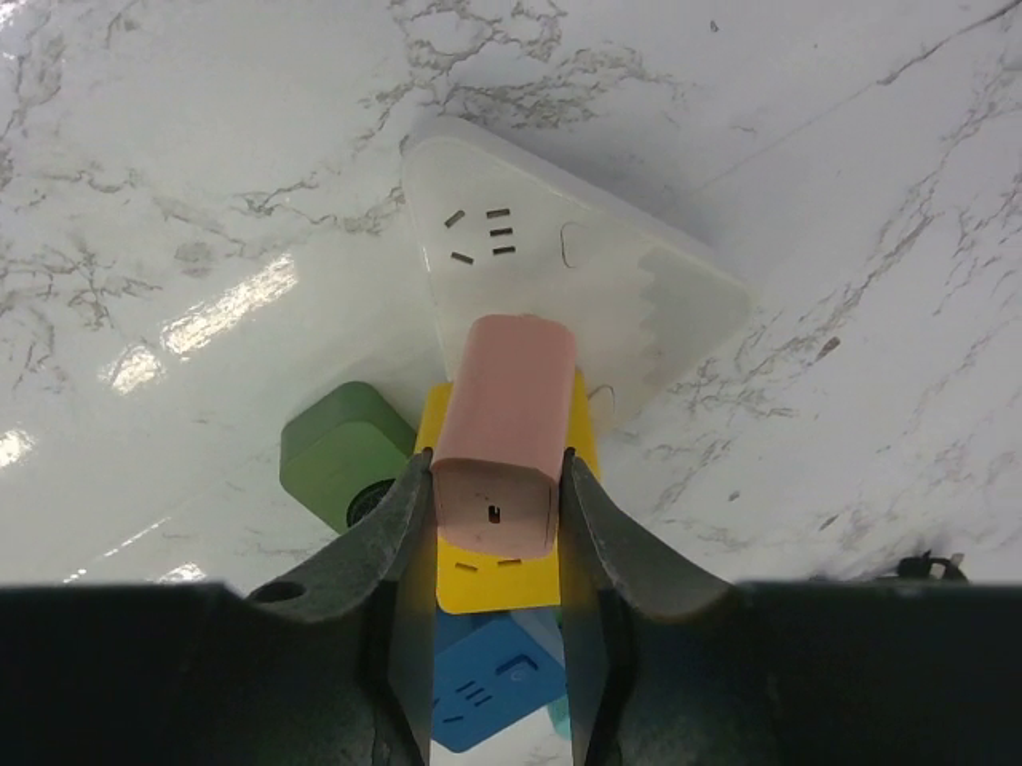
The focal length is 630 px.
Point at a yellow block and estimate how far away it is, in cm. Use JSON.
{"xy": [473, 581], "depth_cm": 20.8}
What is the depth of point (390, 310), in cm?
24.6
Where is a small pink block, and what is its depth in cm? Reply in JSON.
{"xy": [499, 455], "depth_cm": 12.6}
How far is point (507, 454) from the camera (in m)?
0.126
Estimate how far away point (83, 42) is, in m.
0.183
